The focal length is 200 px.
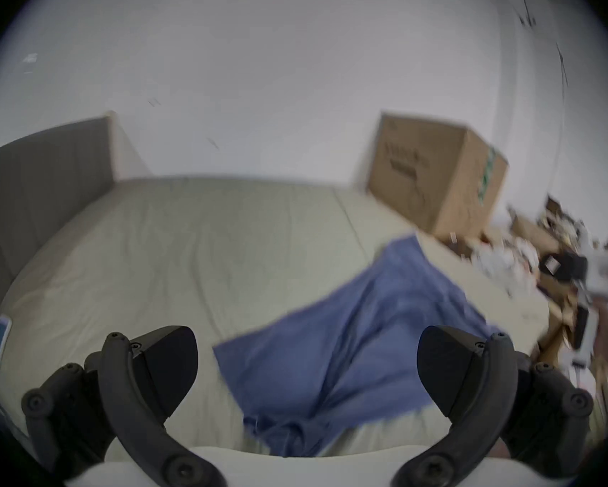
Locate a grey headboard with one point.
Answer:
(37, 181)

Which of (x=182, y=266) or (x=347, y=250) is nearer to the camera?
(x=182, y=266)

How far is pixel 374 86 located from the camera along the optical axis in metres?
0.895

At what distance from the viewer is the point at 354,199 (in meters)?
1.003

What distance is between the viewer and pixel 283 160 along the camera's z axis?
40.58 inches

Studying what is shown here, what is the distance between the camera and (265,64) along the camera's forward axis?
0.716 meters

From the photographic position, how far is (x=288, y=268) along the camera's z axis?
45.6 cm

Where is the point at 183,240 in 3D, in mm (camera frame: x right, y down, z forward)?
(-309, -4, 464)

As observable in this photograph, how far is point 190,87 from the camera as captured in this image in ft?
2.228

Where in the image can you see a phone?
[0, 341]

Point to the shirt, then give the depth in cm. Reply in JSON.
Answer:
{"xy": [365, 337], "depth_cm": 31.7}

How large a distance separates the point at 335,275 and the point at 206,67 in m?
1.067

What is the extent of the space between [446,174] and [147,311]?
1026 mm

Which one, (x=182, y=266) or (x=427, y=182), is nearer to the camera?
(x=182, y=266)

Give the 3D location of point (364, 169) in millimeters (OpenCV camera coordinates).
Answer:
(385, -464, 1188)

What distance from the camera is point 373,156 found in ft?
3.777

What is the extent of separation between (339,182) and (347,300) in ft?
3.111

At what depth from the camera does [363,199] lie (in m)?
1.051

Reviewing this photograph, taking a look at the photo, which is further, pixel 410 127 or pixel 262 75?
pixel 410 127

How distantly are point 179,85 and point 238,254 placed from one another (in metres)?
0.915
